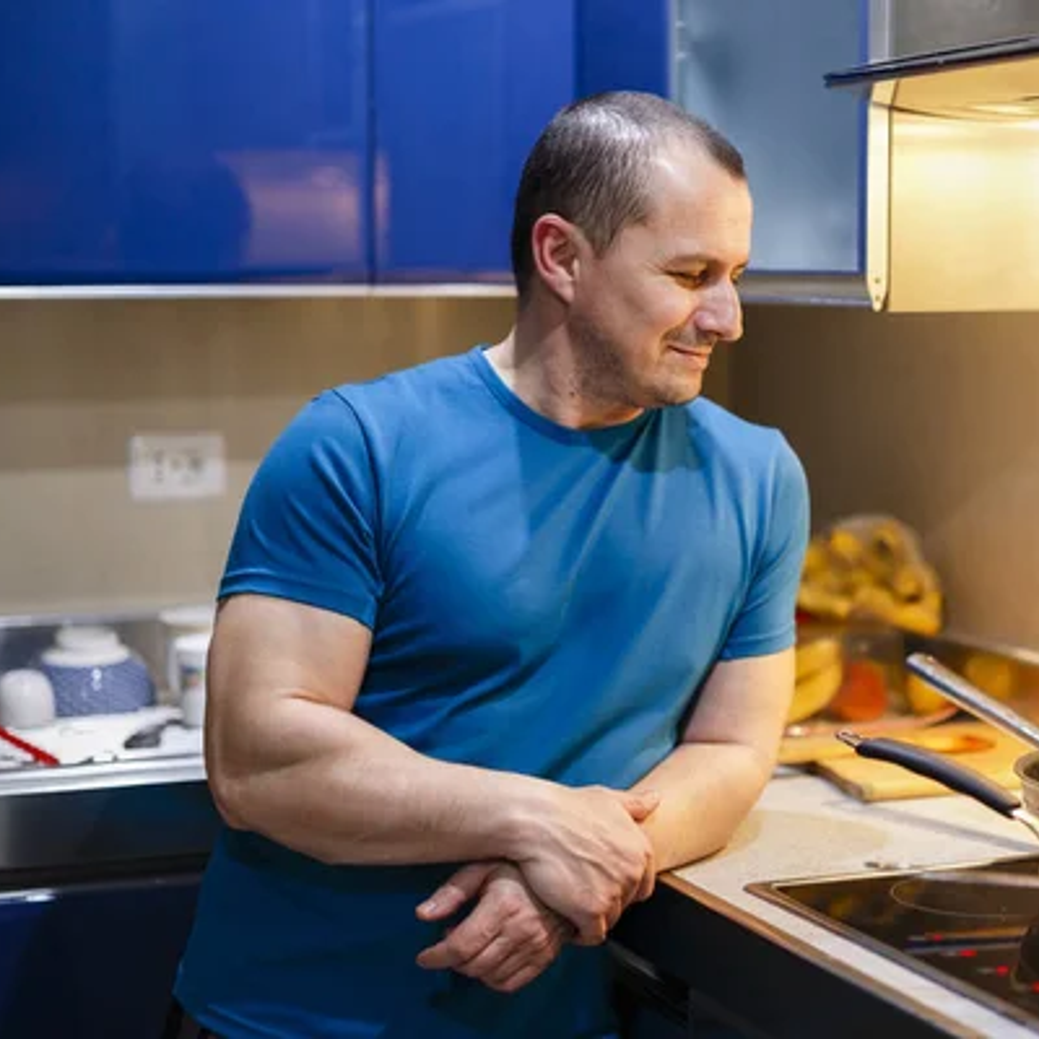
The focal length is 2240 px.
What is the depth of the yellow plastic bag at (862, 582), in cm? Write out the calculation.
Endpoints: (798, 594), (943, 594)
Real size: about 18.4 cm
Size in pixels = 943 - 798 = 145 px
Depth = focal length * real size / size in pixels = 2240 * 18.4 / 145 = 284.2 cm
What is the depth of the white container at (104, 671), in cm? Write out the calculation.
Endpoints: (41, 671), (149, 671)
Real size: about 13.3 cm
Size in pixels = 149 - 41 = 108 px
Depth = focal length * real size / size in pixels = 2240 * 13.3 / 108 = 275.9 cm
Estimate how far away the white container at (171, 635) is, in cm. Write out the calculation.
Endpoints: (166, 609), (177, 698)
Real size: about 11.6 cm
Size in pixels = sqrt((177 - 166)^2 + (698 - 609)^2) = 90 px
Depth = focal length * real size / size in pixels = 2240 * 11.6 / 90 = 288.7 cm
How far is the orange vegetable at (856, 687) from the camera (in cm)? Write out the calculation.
Endpoints: (859, 660), (859, 722)
Real size: about 7.6 cm
Size in pixels = 722 - 660 = 62 px
Depth = focal length * real size / size in pixels = 2240 * 7.6 / 62 = 274.6 cm
